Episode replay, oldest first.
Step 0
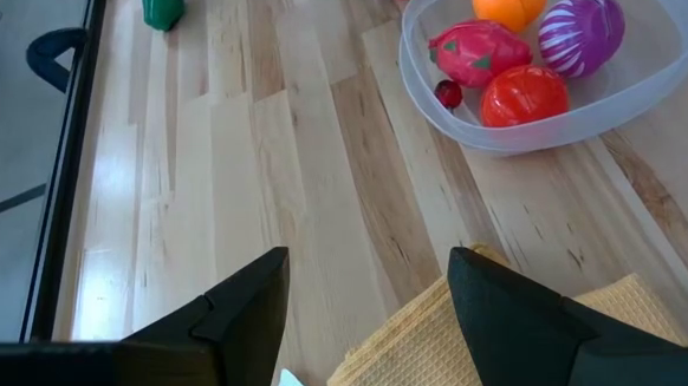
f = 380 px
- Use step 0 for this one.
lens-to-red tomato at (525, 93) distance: 25.2 centimetres
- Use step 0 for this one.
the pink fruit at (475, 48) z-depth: 27.8 centimetres
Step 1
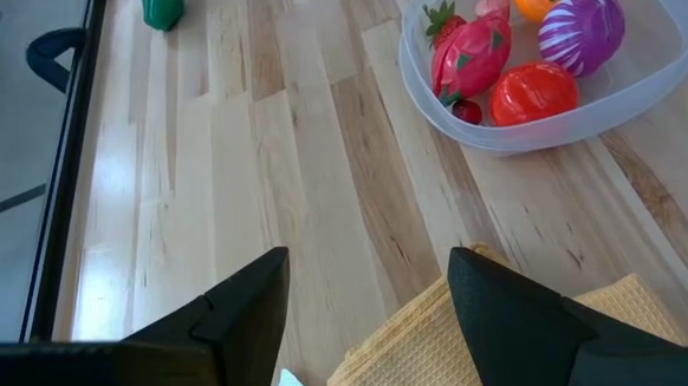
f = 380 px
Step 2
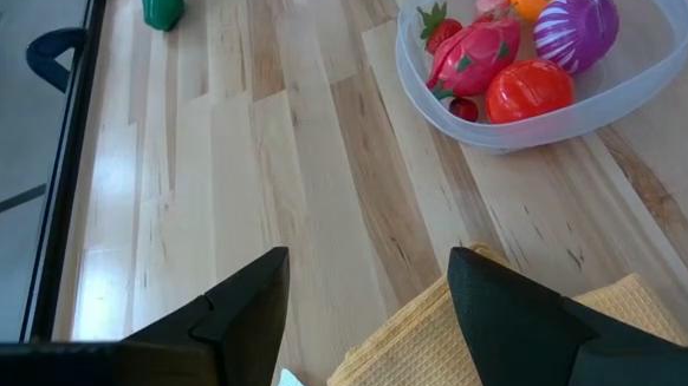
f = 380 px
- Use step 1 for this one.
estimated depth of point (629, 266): 23.1 centimetres
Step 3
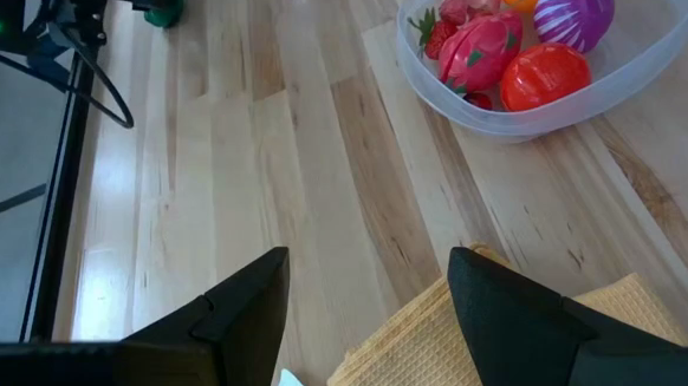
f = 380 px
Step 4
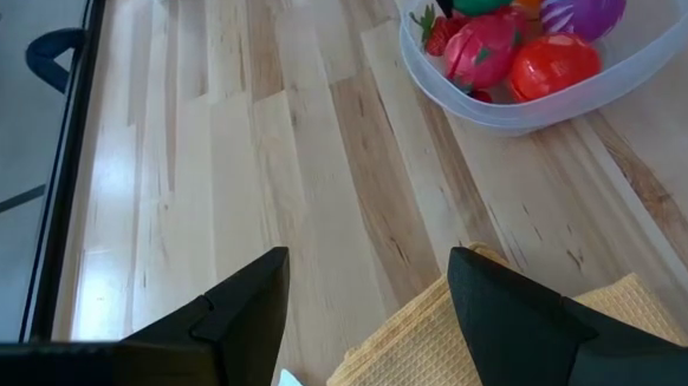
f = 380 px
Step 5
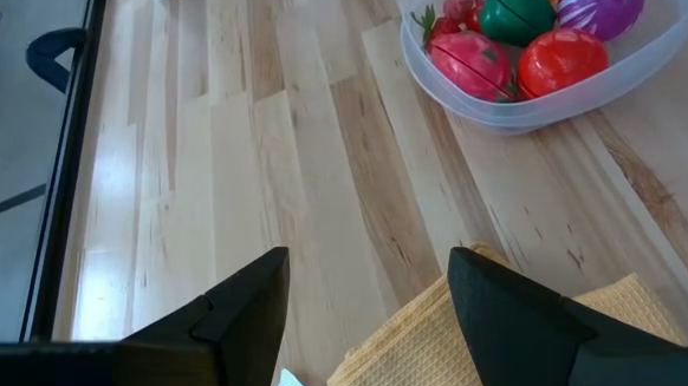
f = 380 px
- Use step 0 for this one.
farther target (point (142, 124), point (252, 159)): point (142, 124)
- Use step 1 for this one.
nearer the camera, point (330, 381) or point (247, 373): point (247, 373)
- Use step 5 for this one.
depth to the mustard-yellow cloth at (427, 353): 20.9 centimetres
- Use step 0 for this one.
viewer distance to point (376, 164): 32.2 centimetres
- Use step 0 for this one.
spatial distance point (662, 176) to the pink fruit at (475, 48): 14.9 centimetres
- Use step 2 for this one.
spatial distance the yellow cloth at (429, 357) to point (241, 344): 16.8 centimetres
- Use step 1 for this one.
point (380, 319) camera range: 26.7 centimetres
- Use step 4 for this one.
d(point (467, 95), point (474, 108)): 2.4 centimetres
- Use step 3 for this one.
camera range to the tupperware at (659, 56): 23.9 centimetres
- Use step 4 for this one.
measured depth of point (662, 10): 29.3 centimetres
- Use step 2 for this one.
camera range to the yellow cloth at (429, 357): 20.8 centimetres
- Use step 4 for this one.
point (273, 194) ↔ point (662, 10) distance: 34.1 centimetres
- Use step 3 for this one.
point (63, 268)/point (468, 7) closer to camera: point (468, 7)
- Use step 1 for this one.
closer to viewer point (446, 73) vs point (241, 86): point (446, 73)
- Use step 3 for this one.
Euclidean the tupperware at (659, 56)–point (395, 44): 20.7 centimetres
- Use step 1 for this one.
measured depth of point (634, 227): 23.9 centimetres
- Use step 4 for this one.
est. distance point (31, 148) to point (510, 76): 257.6 centimetres
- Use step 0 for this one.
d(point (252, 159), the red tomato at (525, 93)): 24.1 centimetres
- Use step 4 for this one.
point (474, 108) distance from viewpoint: 28.0 centimetres
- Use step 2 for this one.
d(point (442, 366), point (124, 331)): 28.2 centimetres
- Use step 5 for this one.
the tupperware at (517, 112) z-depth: 26.1 centimetres
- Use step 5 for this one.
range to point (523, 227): 26.1 centimetres
